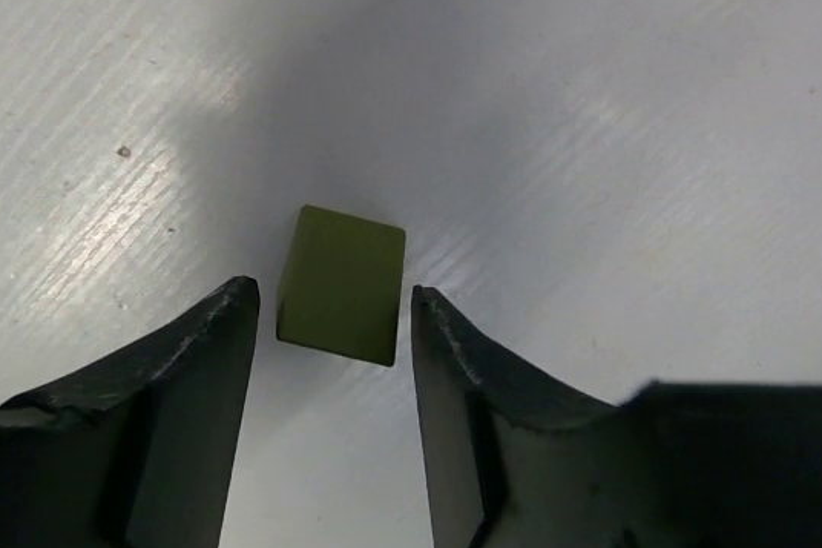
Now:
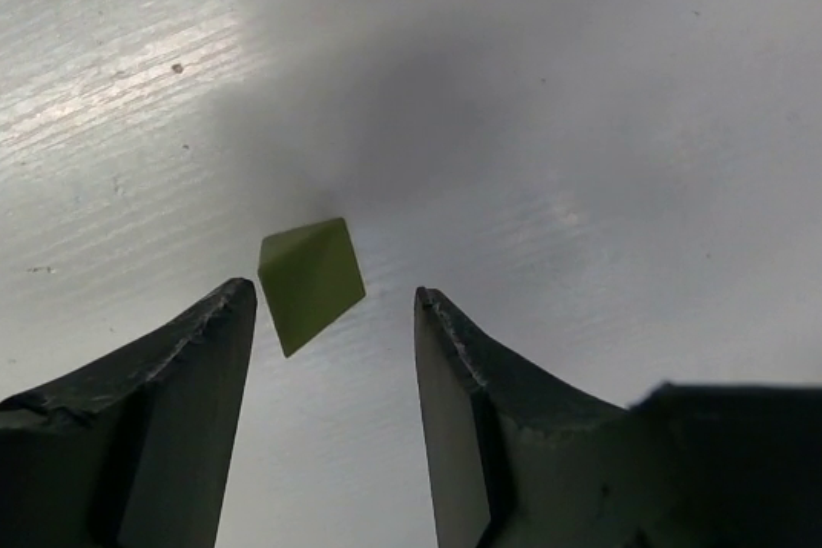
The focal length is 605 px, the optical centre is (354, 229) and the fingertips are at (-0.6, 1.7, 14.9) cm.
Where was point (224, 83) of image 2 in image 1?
[182, 143]
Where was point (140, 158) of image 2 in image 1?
[130, 264]
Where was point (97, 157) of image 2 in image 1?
[86, 282]
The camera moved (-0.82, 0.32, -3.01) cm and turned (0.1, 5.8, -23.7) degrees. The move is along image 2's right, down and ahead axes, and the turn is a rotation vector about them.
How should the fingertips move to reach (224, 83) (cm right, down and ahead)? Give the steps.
Match in image 1: (182, 143)
Lens distortion: small
With the camera's turn undone = (182, 143) rotated by (-0.1, -5.8, 23.7) degrees = (167, 65)
Shift in x = 167 - 224 = -57 px
Pixels from centre = 167 - 354 = -187 px
Depth = (focal length * move right - pixels from centre * move ahead) / shift = (605 * (-0.82) - (-187) * (-3.01)) / (-57) = (-496.1 - 562.87) / (-57) = -1058.97 / (-57) = 18.6 cm
Right of the camera = (x - centre x) * depth / focal length = (224 - 354) * 18.6 / 605 = -4.0 cm
Down from the camera = (y - centre y) * depth / focal length = (83 - 229) * 18.6 / 605 = -4.5 cm
From the fingertips = (right, down, depth) - fingertips = (-4.0, -4.5, 18.6) - (-0.6, 1.7, 14.9) = (-3.4, -6.2, 3.7) cm
Between the fingers? no
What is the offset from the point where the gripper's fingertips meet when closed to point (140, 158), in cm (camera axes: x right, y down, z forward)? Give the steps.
Match in image 1: (130, 264)
Lens distortion: small
With the camera's turn undone = (130, 264) rotated by (-0.1, -5.8, 23.7) degrees = (64, 157)
Shift in x = 64 - 140 = -76 px
Pixels from centre = 64 - 354 = -290 px
Depth = (focal length * move right - pixels from centre * move ahead) / shift = (605 * (-0.82) - (-290) * (-3.01)) / (-76) = (-496.1 - 872.9) / (-76) = -1369 / (-76) = 18.0 cm
Right of the camera = (x - centre x) * depth / focal length = (140 - 354) * 18.0 / 605 = -6.4 cm
Down from the camera = (y - centre y) * depth / focal length = (158 - 229) * 18.0 / 605 = -2.1 cm
From the fingertips = (right, down, depth) - fingertips = (-6.4, -2.1, 18.0) - (-0.6, 1.7, 14.9) = (-5.8, -3.8, 3.1) cm
Between the fingers? no
